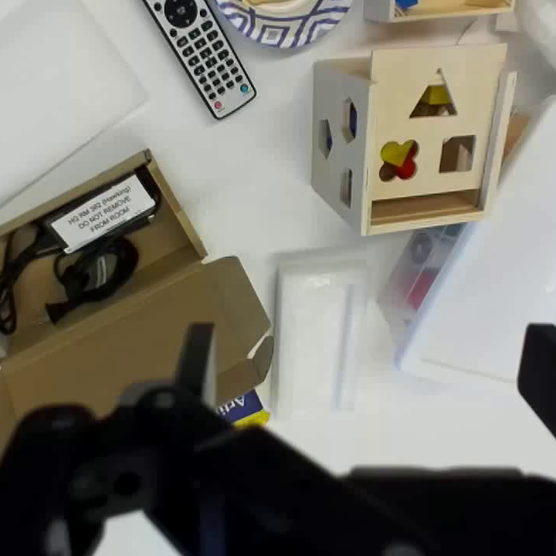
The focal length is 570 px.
Planning a pinch grasp on the shape sorter: how wide is it? I'd say 7.6 inches.
At what distance from the camera does the shape sorter appear? I'd say 20.2 inches.
